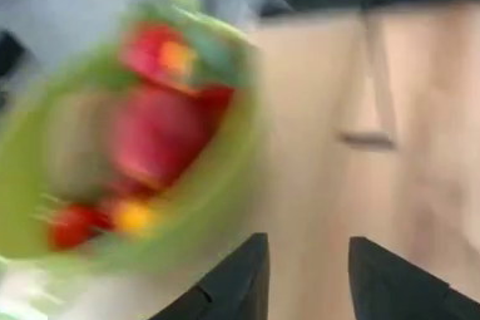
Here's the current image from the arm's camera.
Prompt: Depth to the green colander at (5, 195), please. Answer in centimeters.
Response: 20 cm

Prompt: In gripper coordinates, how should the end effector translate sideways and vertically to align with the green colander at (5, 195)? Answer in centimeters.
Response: left 15 cm; down 2 cm

